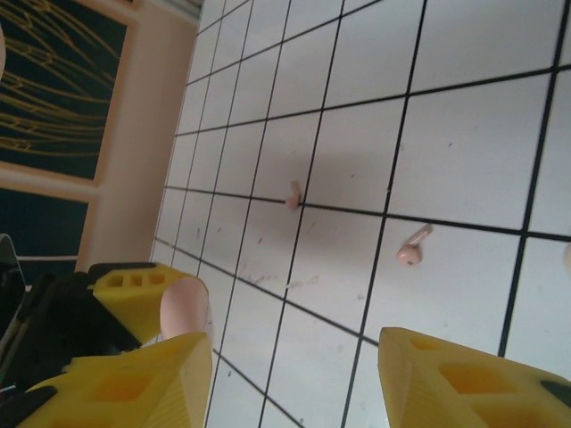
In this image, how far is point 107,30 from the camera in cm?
65.9

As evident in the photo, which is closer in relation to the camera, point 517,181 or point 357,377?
point 517,181

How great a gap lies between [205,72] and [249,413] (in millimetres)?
533

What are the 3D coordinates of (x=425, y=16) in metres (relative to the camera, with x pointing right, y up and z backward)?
(0.114, 0.165, -0.285)

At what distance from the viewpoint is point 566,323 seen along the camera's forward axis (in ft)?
0.61

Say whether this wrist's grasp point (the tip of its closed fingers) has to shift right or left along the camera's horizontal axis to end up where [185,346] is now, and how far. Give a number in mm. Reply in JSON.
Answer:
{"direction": "left", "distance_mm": 25}

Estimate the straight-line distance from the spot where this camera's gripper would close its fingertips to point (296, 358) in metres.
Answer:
0.26

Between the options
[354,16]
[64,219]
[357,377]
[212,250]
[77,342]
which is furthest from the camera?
[64,219]

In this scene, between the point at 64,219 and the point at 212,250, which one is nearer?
the point at 212,250

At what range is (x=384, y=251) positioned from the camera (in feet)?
0.92

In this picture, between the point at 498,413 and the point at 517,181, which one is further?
the point at 517,181

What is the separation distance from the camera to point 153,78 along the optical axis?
714 mm

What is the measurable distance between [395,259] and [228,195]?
27.5cm

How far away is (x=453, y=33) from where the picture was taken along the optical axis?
263 mm

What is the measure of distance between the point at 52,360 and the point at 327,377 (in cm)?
20.9

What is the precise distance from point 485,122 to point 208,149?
0.41 m

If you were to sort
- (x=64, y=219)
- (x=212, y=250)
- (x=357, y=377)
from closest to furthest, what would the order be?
(x=357, y=377) < (x=212, y=250) < (x=64, y=219)

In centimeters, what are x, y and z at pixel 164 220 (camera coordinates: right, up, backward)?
(-22.4, -0.5, -65.3)

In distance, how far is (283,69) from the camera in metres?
0.43

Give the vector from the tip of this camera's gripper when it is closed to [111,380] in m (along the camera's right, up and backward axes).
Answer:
(-0.037, 0.002, 0.023)

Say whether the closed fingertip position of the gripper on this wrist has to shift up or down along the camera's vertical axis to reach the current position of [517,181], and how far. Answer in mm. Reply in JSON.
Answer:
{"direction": "up", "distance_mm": 57}

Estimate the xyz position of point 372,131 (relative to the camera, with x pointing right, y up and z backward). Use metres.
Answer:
(0.077, 0.076, -0.309)

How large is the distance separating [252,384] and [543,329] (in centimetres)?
28.3

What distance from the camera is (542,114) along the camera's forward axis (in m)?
0.21

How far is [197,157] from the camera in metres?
0.58

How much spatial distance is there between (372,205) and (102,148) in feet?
1.91

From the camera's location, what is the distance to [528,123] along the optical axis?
8.48 inches
